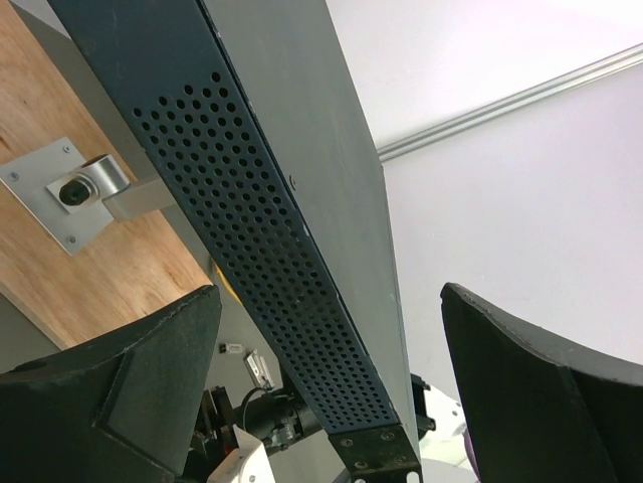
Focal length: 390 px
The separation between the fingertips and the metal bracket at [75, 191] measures 0.335 meters.
